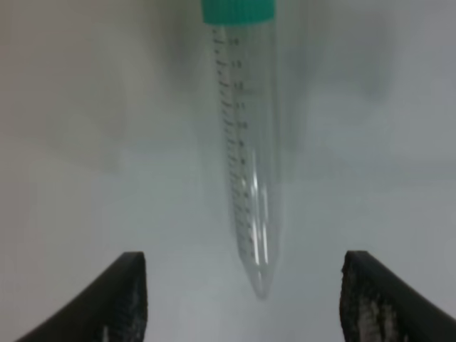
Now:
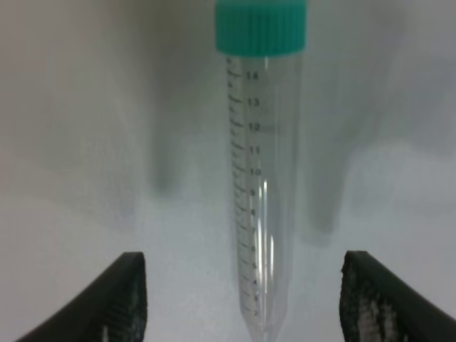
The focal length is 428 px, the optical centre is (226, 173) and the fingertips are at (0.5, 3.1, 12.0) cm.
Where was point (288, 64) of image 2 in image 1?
[263, 30]
